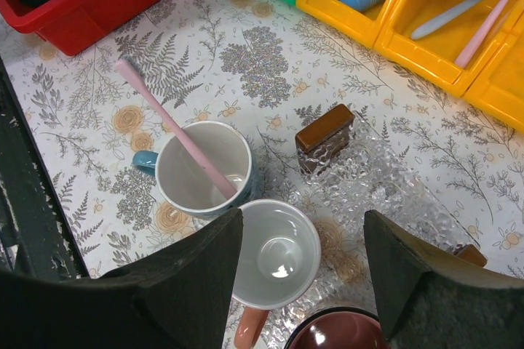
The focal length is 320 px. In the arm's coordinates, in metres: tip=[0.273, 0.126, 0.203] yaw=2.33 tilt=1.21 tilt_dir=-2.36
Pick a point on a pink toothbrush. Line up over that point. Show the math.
Pink toothbrush: pixel (124, 67)
Going straight down, the gripper lands at: (310, 244)
Gap right in the picture ≈ -0.130 m
Gap up in the picture ≈ 0.116 m
Picture right, in the arm's axes = (cos(yaw), sin(yaw)) = (cos(2.33), sin(2.33)) = (-0.688, 0.725)
Picture up, in the arm's axes = (-sin(yaw), cos(yaw)) = (-0.725, -0.688)
Move = gap right * picture right + gap up * picture up = -0.130 * (-0.688, 0.725) + 0.116 * (-0.725, -0.688) = (0.005, -0.174) m
New position = tip + move = (0.273, 0.126) + (0.005, -0.174) = (0.278, -0.048) m
Distance to move = sqrt(0.005^2 + (-0.174)^2) = 0.174 m
Lined up before the move (within 0.02 m)? 0.174 >= 0.02, so no
